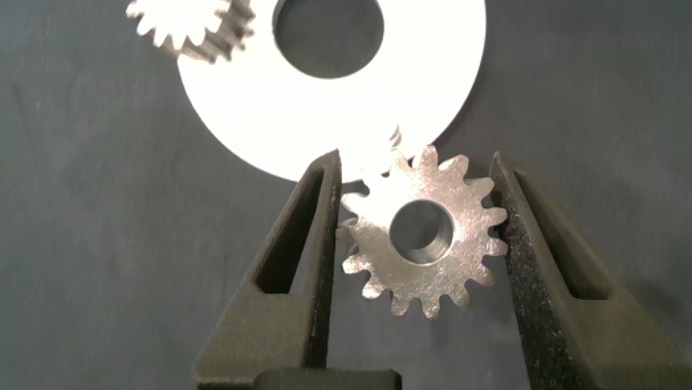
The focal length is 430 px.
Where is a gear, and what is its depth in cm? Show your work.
Position in the image: (430, 182)
Endpoints: (364, 286), (487, 178)
Size in pixels = sqrt((487 - 364)^2 + (286 - 178)^2) = 164 px
Physical size: about 3.9 cm
Depth = focal length * physical size / size in pixels = 430 * 3.9 / 164 = 10.2 cm
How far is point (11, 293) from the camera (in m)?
0.203
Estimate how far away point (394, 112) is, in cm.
19.5
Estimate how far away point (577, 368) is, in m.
0.067
